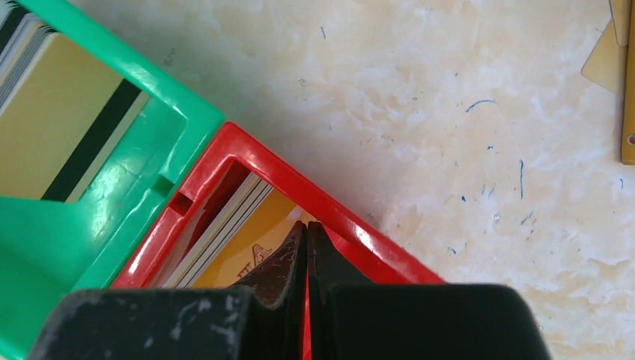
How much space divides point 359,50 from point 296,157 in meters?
0.07

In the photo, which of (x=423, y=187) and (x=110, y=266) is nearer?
(x=110, y=266)

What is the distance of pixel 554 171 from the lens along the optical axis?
0.20 metres

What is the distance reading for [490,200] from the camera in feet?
0.67

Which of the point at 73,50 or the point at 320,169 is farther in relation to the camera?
the point at 320,169

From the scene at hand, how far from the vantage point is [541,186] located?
8.04 inches

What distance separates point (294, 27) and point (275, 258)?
14.5 cm

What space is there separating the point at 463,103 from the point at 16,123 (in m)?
0.23

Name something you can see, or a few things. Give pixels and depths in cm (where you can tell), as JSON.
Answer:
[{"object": "red bin", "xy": [314, 195], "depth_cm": 12.6}, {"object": "green bin", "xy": [187, 112], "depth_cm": 12.2}, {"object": "cards", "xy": [232, 232]}]

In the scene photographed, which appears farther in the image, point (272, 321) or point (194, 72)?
point (194, 72)

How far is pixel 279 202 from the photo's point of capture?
19.5cm

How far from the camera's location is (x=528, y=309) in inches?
1.33

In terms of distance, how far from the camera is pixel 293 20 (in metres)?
0.19

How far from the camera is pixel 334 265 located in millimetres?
92

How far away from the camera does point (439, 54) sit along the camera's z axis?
0.633 feet

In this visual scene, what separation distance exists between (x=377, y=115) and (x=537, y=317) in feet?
0.57

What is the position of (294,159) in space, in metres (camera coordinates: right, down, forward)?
(-0.014, -0.014, 0.197)

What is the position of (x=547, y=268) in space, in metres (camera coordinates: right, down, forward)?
(0.151, 0.057, 0.211)
